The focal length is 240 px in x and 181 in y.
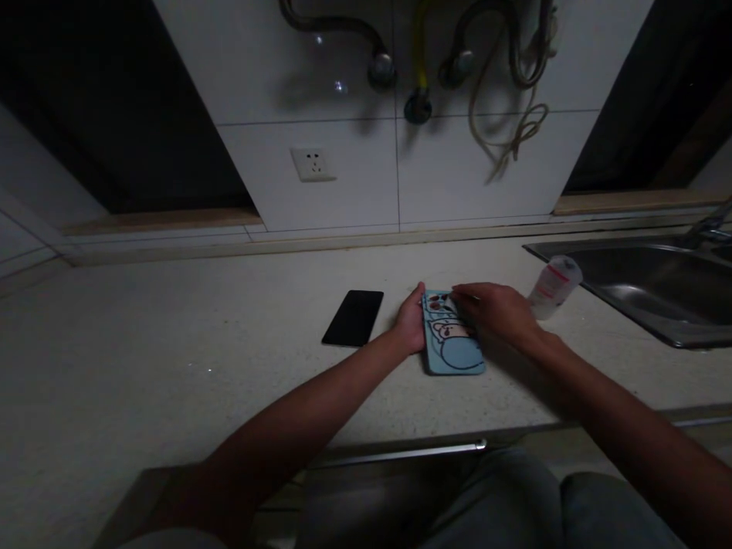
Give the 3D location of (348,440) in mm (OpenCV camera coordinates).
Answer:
(-19, 236, 258)

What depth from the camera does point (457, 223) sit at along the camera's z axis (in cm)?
67.8

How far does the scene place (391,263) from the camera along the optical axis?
1.949 ft

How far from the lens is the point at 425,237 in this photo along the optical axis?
2.309 ft

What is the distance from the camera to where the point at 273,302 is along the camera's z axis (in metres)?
0.51

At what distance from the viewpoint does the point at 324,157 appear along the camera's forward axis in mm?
557

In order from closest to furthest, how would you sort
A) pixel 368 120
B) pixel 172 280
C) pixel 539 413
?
pixel 539 413 < pixel 368 120 < pixel 172 280

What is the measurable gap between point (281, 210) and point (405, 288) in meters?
0.42

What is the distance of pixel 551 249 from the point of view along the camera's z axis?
0.62 meters

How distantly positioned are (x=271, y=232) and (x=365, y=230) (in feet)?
0.84

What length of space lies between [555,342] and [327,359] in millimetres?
298

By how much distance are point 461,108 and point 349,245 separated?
0.47m

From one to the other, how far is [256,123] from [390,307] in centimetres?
56.3

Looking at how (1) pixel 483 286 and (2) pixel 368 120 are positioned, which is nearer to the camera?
(1) pixel 483 286

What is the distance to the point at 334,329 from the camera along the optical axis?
41.0 centimetres

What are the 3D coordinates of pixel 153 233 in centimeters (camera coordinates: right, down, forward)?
(-60.0, -15.5, 75.4)

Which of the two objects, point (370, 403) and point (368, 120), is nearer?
point (370, 403)

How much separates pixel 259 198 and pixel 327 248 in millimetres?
228

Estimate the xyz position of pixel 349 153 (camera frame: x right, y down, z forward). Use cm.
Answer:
(-3.6, -36.3, 55.6)

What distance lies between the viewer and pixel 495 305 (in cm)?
28.6

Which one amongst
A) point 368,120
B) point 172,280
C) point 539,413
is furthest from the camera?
point 172,280

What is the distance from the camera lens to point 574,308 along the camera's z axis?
1.304 ft
